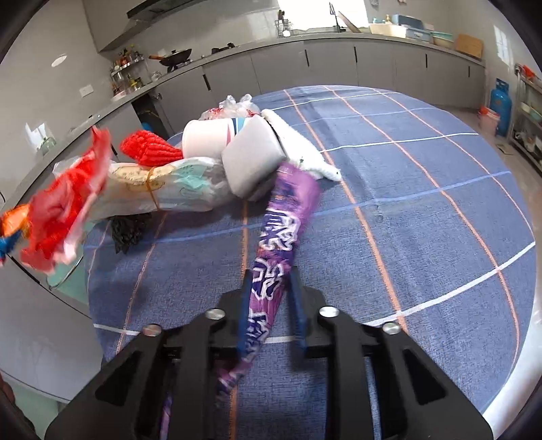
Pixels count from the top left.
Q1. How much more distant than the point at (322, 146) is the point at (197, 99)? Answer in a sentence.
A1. I'd say 121.3 centimetres.

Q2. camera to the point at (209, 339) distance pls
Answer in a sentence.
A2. The point at (209, 339) sits about 6.4 centimetres away.

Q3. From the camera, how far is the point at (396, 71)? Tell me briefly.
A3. Around 125.8 centimetres.

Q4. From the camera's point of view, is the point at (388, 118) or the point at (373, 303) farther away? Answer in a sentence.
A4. The more distant is the point at (388, 118).

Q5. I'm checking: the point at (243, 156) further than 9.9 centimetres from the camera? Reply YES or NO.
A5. YES

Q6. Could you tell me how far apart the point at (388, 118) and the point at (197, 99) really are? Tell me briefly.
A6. ~165.6 centimetres

